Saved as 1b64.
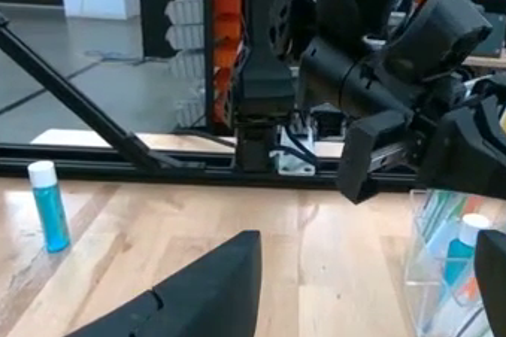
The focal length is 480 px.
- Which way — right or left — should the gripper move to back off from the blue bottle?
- Right
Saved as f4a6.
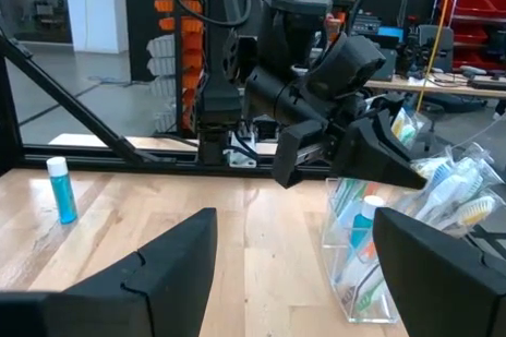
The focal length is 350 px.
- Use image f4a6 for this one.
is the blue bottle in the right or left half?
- Left
